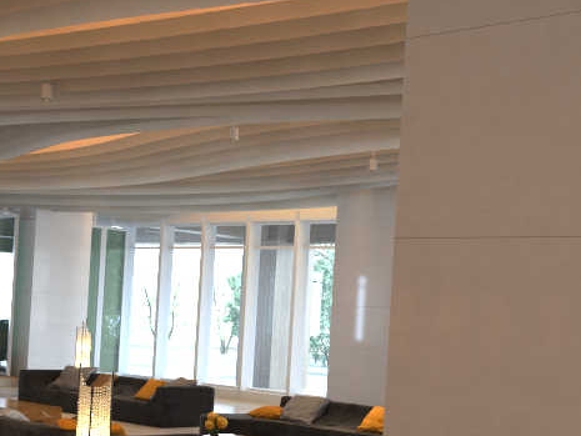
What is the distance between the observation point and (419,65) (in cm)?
347

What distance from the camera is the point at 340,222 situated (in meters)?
16.7

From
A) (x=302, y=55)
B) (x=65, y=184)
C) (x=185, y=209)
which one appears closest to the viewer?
(x=302, y=55)

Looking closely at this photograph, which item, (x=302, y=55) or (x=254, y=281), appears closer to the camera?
(x=302, y=55)

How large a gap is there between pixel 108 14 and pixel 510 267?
5151 mm

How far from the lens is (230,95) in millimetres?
10150

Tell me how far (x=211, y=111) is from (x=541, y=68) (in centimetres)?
796

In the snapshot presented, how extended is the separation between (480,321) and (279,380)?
1836cm

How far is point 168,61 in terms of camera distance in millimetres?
9863

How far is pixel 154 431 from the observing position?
15.1 metres

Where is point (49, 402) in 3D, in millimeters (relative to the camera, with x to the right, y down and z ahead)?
(-3674, 2865, 17645)

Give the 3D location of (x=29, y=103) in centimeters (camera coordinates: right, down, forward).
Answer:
(-244, -106, 1122)

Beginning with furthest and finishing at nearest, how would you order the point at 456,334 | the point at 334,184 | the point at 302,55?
the point at 334,184 > the point at 302,55 > the point at 456,334

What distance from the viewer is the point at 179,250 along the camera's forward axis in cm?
2396

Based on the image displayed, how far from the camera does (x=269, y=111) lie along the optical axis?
34.8 ft

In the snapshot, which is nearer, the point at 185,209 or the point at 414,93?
the point at 414,93

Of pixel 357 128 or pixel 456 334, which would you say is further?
pixel 357 128

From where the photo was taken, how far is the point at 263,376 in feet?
71.0

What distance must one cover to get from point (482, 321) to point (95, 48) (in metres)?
7.56

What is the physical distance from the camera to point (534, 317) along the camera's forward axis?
3.04 m

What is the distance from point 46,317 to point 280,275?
4.92 meters

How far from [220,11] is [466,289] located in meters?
6.15

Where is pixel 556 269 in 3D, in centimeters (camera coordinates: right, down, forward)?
(73, 14, 301)
